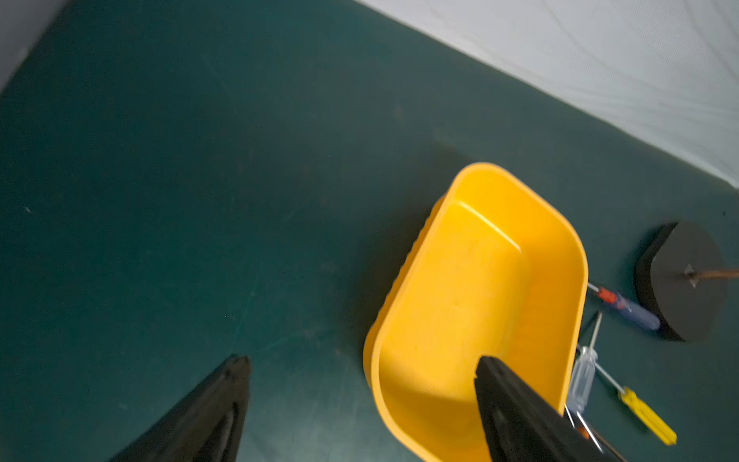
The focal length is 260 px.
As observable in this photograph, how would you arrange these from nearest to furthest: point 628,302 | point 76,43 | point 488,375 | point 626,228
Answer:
point 488,375
point 76,43
point 628,302
point 626,228

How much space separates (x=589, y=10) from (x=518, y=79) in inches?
4.09

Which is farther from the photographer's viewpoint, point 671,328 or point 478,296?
point 671,328

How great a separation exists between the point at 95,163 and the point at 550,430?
0.326 meters

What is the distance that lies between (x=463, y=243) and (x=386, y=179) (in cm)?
11.2

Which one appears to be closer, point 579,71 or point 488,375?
point 488,375

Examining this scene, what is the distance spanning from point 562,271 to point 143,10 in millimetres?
505

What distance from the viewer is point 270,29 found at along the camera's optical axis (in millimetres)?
301

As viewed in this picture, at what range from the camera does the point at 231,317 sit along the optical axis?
0.720ft

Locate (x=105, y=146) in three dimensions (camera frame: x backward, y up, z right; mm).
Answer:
(-220, 68, -226)

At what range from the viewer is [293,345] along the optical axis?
229 millimetres

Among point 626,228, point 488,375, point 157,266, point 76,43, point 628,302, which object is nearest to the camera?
point 488,375

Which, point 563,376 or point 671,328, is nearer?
point 563,376

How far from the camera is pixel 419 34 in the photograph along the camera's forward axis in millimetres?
382

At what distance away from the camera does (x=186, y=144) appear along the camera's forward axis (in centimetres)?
24.1

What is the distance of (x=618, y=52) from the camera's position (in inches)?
15.69

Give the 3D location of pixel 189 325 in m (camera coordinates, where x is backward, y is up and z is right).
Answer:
(-0.209, -0.070, -0.143)

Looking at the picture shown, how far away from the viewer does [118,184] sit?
216mm

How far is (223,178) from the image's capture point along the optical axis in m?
0.244

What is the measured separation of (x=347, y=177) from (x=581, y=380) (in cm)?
33.2

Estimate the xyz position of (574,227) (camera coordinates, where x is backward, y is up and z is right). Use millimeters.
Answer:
(-381, 5, 290)

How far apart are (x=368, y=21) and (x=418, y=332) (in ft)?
1.235

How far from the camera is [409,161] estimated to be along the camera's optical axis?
1.042 feet
